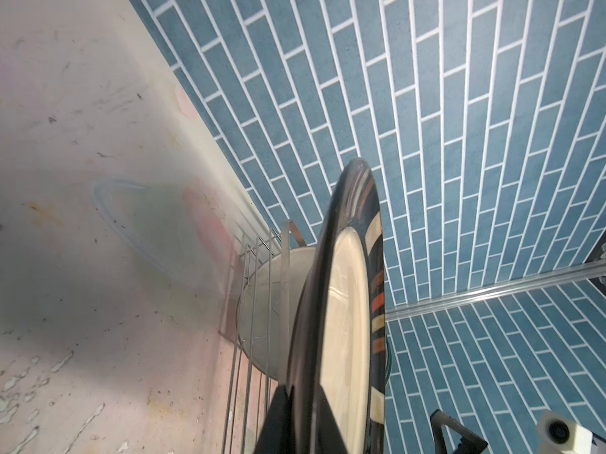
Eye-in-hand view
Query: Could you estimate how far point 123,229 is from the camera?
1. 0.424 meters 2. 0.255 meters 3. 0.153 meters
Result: 2.
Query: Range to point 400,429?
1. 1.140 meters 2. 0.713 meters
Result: 2.
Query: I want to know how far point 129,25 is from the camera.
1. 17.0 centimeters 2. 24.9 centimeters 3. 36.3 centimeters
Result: 3.
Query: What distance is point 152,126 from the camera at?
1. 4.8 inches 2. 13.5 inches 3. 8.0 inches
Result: 2.
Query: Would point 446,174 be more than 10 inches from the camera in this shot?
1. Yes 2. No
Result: 1.
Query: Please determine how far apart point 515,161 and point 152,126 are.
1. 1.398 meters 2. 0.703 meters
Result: 2.
